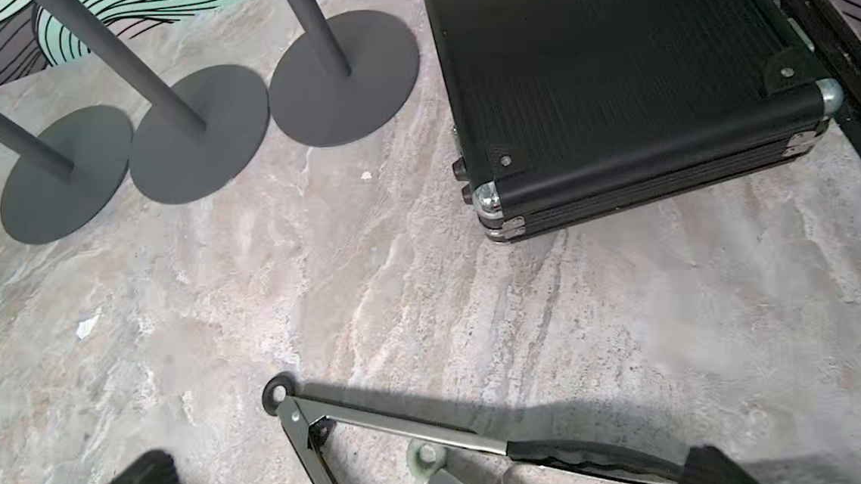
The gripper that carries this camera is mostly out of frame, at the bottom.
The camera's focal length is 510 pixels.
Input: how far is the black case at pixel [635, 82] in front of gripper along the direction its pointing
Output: 247 mm.
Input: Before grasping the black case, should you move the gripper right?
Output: Yes.
